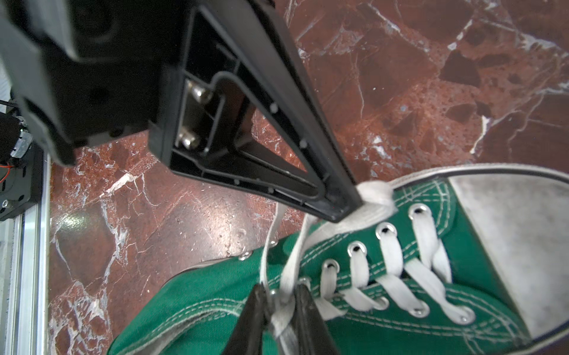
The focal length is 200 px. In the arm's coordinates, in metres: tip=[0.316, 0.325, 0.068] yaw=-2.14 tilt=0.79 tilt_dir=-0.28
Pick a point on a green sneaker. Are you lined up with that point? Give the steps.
Green sneaker: at (439, 272)
Where the gripper would land if lowered straight down: (275, 293)
Offset right in the image: about 0.076 m
Offset up in the image: about 0.008 m
Image right, in the arm's axes = (cos(yaw), sin(yaw)) = (cos(-2.14), sin(-2.14)) = (-0.539, -0.842)
Image up, in the arm's axes = (-sin(yaw), cos(yaw)) = (0.842, -0.539)
Move = offset right * image right + offset up * image up = 0.076 * (-0.539, -0.842) + 0.008 * (0.842, -0.539) = (-0.034, -0.068) m
New position = tip + move = (0.316, 0.325) + (-0.034, -0.068) = (0.282, 0.257) m
Distance to move = sqrt((-0.034)^2 + (-0.068)^2) = 0.076 m
Lined up (within 0.02 m)? 0.076 >= 0.02, so no
